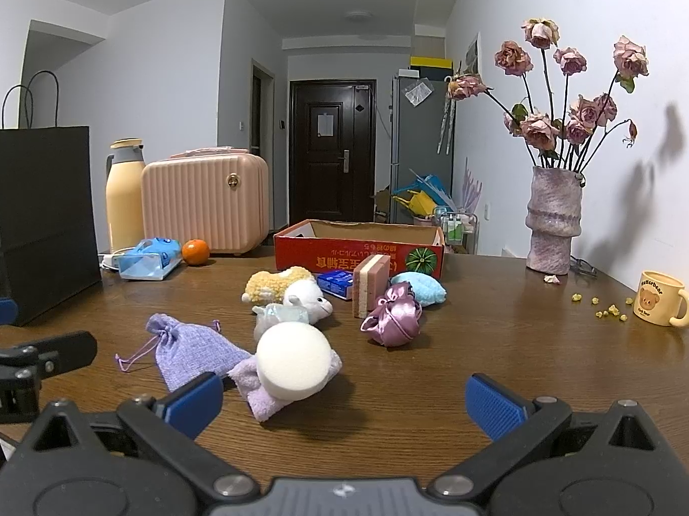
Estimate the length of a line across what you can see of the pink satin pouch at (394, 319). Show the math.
Real span ≈ 7.3 cm
Edge pixels: (374, 341), (415, 299)
Span in pixels = √((415 - 374)² + (341 - 299)²) = 59 px
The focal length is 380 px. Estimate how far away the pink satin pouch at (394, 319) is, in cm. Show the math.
Distance = focal length × real span / span in pixels = 380 × 7.3 / 59 = 47.0 cm
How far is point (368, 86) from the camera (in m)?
4.539
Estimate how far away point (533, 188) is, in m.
0.762
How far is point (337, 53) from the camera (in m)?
4.360
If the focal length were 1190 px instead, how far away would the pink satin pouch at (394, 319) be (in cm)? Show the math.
Distance = focal length × real span / span in pixels = 1190 × 7.3 / 59 = 147.2 cm
